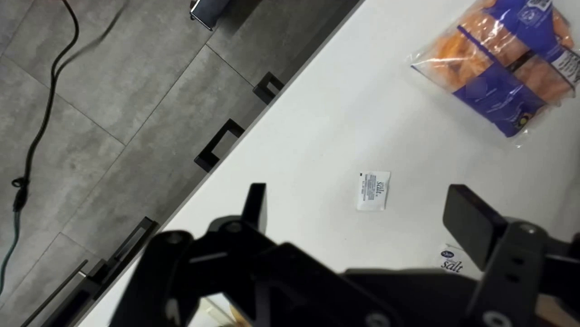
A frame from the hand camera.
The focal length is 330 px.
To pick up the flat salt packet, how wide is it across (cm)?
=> approximately 2.6 centimetres
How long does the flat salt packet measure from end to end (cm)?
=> approximately 3.6 centimetres
